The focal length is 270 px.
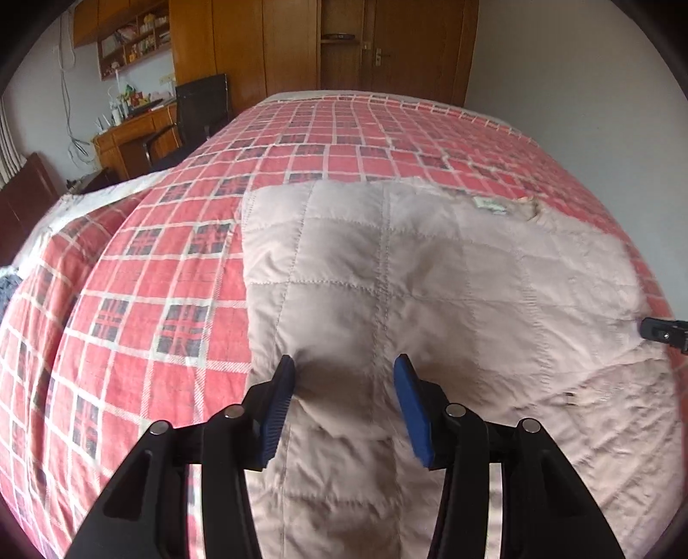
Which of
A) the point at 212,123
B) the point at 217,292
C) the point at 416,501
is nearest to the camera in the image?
the point at 416,501

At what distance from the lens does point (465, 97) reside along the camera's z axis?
1814mm

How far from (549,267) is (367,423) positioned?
0.596 feet

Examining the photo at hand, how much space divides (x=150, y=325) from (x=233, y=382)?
9.4cm

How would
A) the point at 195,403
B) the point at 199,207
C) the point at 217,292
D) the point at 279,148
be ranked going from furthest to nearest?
the point at 279,148
the point at 199,207
the point at 217,292
the point at 195,403

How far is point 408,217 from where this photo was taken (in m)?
0.182

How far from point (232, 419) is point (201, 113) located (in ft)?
7.098

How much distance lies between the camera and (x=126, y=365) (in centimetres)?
14.8

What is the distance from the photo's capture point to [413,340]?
0.131m

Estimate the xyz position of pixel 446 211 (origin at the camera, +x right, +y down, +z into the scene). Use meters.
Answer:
(0.080, -0.064, 0.192)

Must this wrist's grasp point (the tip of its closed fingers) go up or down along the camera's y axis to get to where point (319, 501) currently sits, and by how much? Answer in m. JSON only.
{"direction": "down", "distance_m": 0.064}

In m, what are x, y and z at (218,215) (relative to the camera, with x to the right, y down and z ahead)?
(-0.138, -0.084, 0.256)

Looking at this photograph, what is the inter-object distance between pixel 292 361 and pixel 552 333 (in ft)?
0.528

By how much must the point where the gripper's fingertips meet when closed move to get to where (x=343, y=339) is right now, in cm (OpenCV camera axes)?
(0.0, -1.1, 0.0)

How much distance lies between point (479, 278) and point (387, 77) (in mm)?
2506

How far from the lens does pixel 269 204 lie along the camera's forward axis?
19.2 centimetres

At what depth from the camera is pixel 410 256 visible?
0.161m

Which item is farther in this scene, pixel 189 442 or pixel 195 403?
pixel 195 403

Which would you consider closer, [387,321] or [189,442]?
[189,442]

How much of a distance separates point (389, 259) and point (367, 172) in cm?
20.6

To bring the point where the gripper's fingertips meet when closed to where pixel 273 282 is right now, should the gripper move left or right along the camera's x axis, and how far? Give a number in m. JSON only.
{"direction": "left", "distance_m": 0.042}

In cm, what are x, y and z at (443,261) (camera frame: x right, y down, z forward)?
(6.3, -2.0, 16.0)

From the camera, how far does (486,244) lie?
17.3cm

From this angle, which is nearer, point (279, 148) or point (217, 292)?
point (217, 292)

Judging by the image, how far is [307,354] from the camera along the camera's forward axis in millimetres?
128

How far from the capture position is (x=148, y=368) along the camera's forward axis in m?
0.150

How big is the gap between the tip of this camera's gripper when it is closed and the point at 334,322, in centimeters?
2.1
